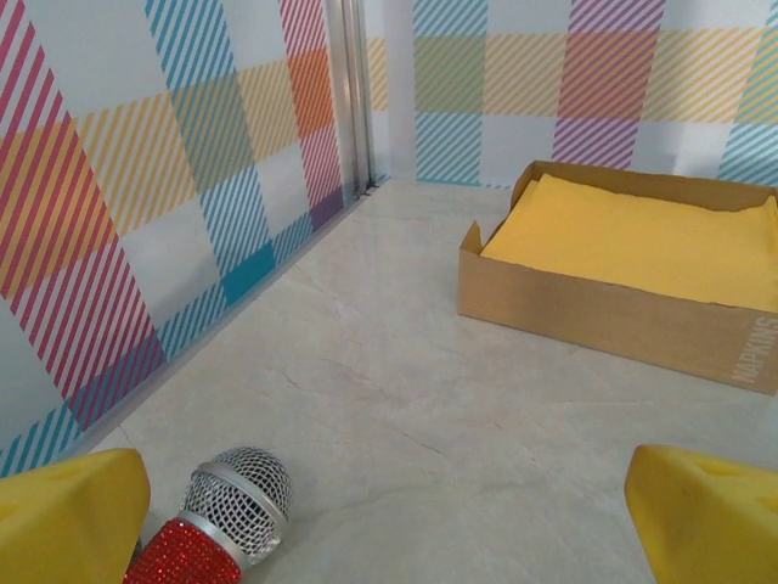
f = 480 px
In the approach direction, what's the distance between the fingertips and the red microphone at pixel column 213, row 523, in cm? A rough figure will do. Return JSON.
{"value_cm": 6}
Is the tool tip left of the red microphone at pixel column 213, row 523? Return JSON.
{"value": false}
